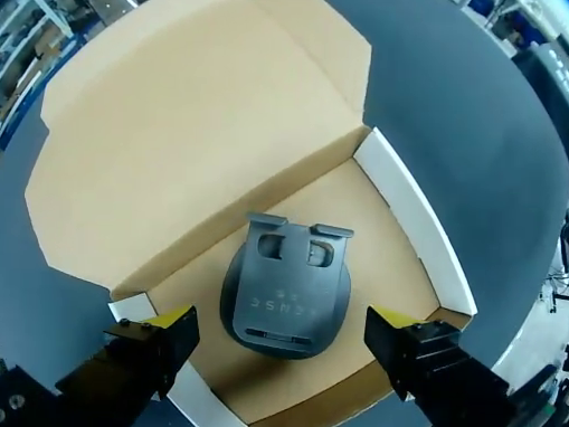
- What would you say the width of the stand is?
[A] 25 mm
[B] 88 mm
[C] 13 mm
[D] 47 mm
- [B]
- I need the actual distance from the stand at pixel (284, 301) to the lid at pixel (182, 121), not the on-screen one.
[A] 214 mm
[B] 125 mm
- [B]
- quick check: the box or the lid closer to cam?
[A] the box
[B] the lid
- [B]
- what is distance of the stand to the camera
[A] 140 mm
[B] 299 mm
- [A]
